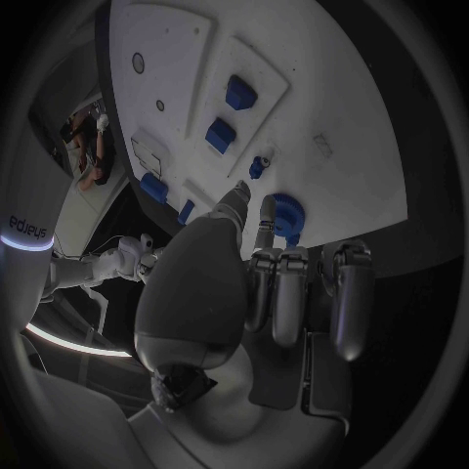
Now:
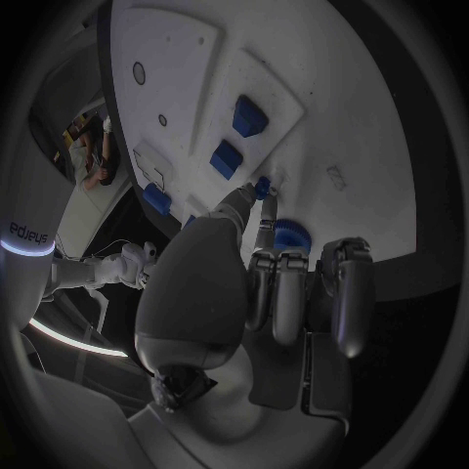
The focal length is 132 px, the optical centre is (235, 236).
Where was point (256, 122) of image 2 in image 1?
[247, 98]
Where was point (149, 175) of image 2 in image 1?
[146, 163]
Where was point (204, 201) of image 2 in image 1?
[200, 184]
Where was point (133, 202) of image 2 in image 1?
[129, 200]
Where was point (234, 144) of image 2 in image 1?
[228, 120]
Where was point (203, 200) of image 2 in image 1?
[199, 183]
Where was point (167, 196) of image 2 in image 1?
[164, 184]
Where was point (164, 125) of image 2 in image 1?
[162, 110]
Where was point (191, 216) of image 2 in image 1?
[188, 201]
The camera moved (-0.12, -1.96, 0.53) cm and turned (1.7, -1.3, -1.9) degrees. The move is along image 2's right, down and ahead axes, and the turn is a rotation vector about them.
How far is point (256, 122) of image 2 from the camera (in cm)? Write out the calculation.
In image 1: (247, 98)
Lens distortion: too large to triangulate
Estimated depth ≈ 7.1 cm
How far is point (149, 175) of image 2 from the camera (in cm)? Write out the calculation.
In image 1: (146, 163)
Lens distortion: too large to triangulate
Estimated depth ≈ 19.6 cm
